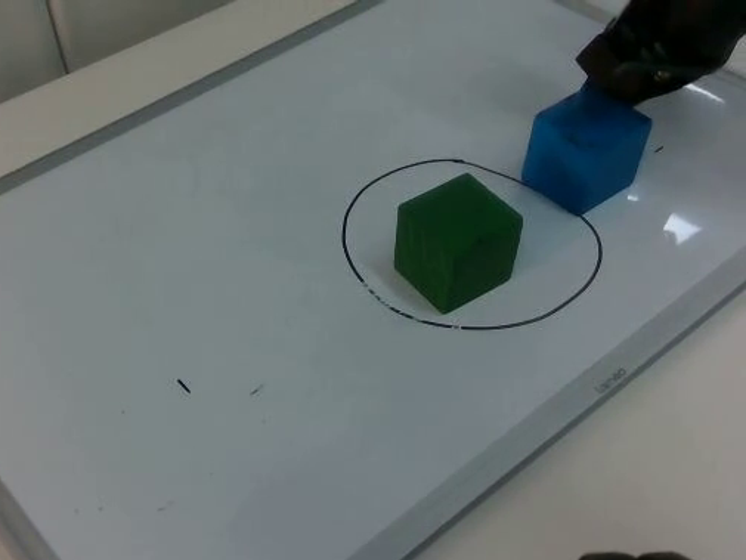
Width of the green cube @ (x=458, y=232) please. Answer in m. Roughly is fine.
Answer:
The green cube @ (x=458, y=232): about 0.07 m.
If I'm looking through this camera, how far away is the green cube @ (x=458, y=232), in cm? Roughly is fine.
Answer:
It's roughly 49 cm from the lens.
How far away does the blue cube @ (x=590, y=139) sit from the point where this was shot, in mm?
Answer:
It's roughly 544 mm from the lens.
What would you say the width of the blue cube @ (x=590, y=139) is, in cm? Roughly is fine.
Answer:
I'd say 7 cm.
